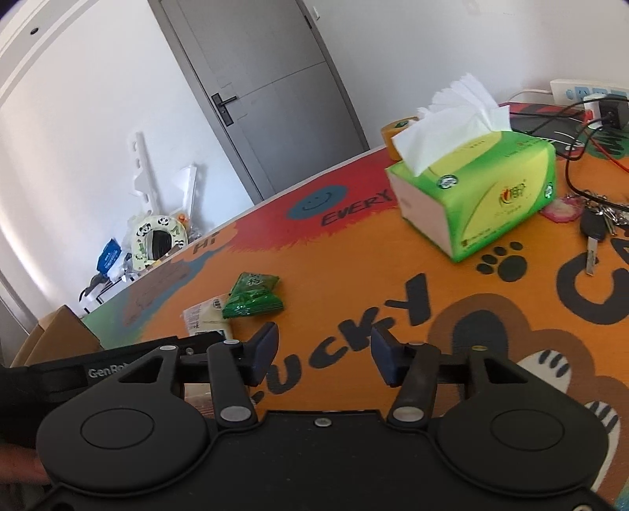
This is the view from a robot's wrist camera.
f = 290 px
Question: Please identify which of the point at (361, 179) and the point at (472, 41) is nearest the camera.
a) the point at (472, 41)
b) the point at (361, 179)
Answer: b) the point at (361, 179)

Question: Find the depth of the point at (448, 352).
a) 10.9 in
b) 6.3 in
Answer: b) 6.3 in

Question: The point at (146, 337) closer than 10 in to the lens?
a) No
b) Yes
Answer: a) No

Question: The point at (218, 78) and the point at (526, 116): which of them is farther from the lens?
a) the point at (526, 116)
b) the point at (218, 78)
Answer: b) the point at (218, 78)

Question: How far away does the point at (445, 254) sit from the point where this was shot?
a) 8.9 in
b) 18.2 in
c) 12.7 in
d) 6.2 in
Answer: a) 8.9 in

Question: distance from the point at (146, 337) to the point at (445, 254)?
a) 37.3 in
b) 22.9 in
c) 14.1 in
Answer: c) 14.1 in

